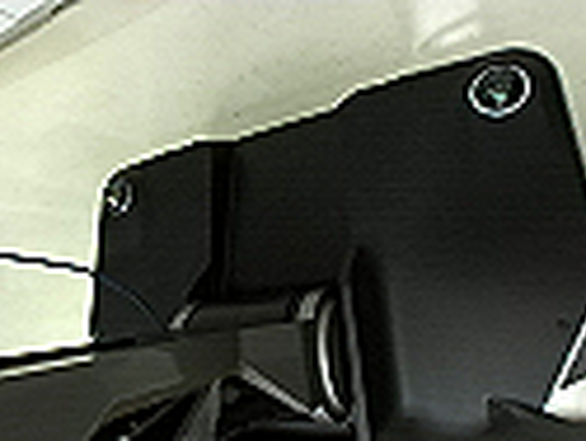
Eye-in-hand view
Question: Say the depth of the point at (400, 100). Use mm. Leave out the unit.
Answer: 471

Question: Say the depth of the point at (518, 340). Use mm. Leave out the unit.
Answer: 381

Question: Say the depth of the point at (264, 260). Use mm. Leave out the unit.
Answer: 548

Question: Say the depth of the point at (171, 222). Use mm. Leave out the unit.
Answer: 603

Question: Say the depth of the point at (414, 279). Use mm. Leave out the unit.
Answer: 423

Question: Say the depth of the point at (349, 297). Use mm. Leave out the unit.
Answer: 407

